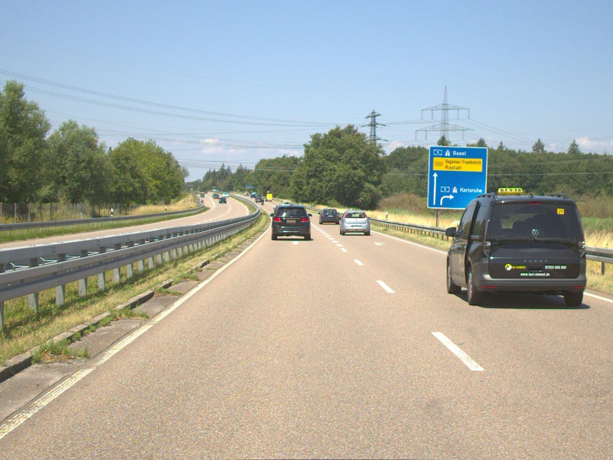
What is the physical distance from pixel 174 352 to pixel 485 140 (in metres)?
62.3

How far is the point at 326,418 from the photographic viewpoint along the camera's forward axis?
9.50 metres

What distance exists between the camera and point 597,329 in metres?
16.6

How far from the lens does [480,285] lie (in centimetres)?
2159

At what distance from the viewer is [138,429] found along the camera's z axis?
886 centimetres

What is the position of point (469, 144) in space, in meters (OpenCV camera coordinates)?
(9.21, -4.82, 74.31)

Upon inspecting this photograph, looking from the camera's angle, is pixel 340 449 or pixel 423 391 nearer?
pixel 340 449

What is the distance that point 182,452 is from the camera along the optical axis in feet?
26.7

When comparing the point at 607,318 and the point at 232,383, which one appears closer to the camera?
the point at 232,383

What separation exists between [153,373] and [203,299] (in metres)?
9.20

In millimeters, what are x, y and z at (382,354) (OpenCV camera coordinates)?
(789, 1282, 13571)

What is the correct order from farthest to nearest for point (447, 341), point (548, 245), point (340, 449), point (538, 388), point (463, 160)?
point (463, 160) > point (548, 245) > point (447, 341) > point (538, 388) > point (340, 449)

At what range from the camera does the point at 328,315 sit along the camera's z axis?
1830cm

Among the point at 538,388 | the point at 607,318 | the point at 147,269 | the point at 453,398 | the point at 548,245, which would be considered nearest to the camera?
the point at 453,398

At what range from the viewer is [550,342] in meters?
15.0

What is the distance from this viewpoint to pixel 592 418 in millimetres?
9443

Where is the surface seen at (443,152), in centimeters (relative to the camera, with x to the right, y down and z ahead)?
(776, -436, 7443)

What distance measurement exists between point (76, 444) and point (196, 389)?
263 cm

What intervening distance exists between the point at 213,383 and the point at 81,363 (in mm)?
1930

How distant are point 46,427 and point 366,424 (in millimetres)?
2206

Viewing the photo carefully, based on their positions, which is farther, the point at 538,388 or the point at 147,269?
the point at 147,269

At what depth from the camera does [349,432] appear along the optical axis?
886cm

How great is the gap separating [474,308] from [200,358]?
7657 mm
